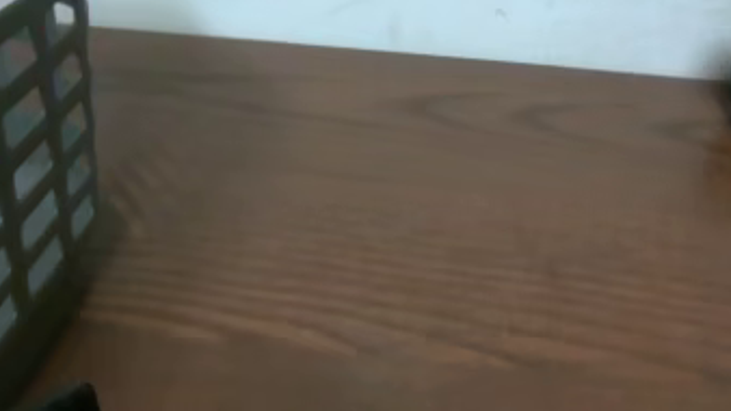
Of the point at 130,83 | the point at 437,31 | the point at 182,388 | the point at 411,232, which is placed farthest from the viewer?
the point at 437,31

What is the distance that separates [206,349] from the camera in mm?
324

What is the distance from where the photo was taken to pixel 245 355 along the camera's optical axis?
321 millimetres

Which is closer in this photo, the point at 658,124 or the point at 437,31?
the point at 658,124

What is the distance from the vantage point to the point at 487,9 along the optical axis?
0.58 m

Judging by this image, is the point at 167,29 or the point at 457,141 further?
the point at 167,29

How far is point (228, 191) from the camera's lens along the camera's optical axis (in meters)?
0.43

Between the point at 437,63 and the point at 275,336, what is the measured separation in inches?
13.17

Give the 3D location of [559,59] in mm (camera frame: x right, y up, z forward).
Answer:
(170, 128, 596)

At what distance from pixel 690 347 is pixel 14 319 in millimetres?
294

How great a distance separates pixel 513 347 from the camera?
1.076 ft

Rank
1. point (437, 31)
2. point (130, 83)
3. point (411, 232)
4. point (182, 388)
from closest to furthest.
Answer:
1. point (182, 388)
2. point (411, 232)
3. point (130, 83)
4. point (437, 31)

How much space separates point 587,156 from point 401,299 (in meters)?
0.20

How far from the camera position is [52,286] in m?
0.32

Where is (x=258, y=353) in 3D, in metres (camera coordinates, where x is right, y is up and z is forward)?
(-0.047, -0.066, 0.322)

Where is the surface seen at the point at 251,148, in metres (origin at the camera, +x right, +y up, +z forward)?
(-0.073, 0.038, 0.469)

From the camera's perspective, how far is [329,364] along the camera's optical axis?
318 millimetres

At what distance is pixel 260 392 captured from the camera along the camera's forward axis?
0.998 ft

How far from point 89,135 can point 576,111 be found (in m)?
0.35

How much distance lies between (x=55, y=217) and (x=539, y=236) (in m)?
0.25

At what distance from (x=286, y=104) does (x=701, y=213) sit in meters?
0.30

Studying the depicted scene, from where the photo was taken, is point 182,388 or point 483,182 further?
point 483,182

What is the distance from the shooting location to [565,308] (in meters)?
0.35
